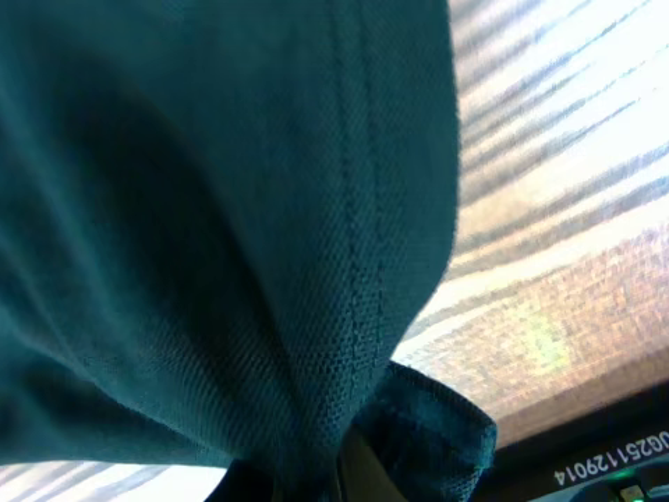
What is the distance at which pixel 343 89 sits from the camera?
0.354 ft

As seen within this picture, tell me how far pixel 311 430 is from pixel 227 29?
0.313 feet

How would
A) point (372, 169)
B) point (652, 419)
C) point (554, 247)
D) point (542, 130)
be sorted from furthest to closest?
point (652, 419), point (554, 247), point (542, 130), point (372, 169)

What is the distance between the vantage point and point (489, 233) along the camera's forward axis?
14.9 centimetres

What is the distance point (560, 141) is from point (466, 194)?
0.097ft

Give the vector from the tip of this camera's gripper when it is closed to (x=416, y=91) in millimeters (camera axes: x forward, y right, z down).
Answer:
(14, 24, -73)

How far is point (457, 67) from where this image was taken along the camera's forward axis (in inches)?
4.75

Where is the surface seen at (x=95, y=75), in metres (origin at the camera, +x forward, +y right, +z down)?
(0.121, -0.066, -0.048)

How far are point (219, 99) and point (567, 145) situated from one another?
0.100 meters

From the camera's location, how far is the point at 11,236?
14.8cm

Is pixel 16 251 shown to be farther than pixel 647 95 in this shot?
Yes

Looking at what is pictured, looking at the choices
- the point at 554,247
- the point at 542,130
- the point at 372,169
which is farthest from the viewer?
the point at 554,247

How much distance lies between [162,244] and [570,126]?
0.122m

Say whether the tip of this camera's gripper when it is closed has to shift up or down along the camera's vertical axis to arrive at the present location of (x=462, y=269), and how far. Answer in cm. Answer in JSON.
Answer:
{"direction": "up", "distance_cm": 2.8}

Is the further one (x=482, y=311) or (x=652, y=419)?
(x=652, y=419)

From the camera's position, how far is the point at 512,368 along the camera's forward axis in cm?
18.4

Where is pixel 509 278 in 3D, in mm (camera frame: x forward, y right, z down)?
(159, 60, 9)

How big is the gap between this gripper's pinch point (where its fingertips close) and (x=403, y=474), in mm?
42

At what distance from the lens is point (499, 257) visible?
0.154 metres

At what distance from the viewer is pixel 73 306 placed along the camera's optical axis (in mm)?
144

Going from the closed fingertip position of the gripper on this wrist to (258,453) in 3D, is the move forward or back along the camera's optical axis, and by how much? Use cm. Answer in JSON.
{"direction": "back", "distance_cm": 3.0}

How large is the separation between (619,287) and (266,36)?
0.144 m

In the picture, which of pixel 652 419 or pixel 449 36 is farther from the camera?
pixel 652 419

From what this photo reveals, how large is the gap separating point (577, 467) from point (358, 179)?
15.9cm

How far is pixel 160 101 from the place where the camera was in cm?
12.2

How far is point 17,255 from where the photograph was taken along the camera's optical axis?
5.86 inches

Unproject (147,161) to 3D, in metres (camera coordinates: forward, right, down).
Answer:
(0.128, -0.054, -0.026)
